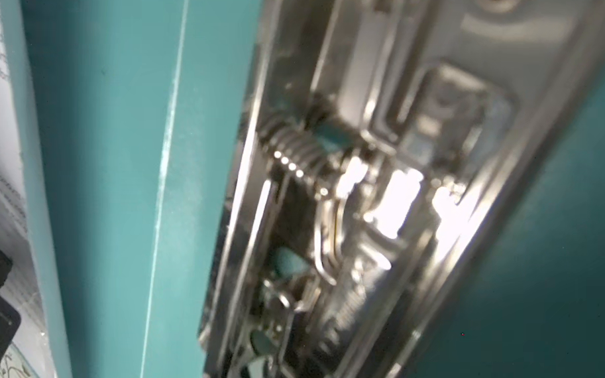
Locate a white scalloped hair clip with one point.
This photo doesn't show any white scalloped hair clip.
At which pixel can you see the metal clip, and how far away, in millimeters?
column 405, row 154, 60 mm
In three-dimensional space, how far apart are point column 311, row 280 and point column 414, row 276? Give it in millimeters.
approx. 17 mm
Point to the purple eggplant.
I can't spot any purple eggplant.
